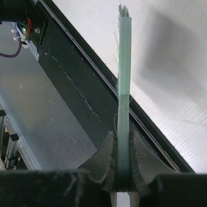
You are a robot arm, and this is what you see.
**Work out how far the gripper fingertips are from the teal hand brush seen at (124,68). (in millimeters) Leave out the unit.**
50

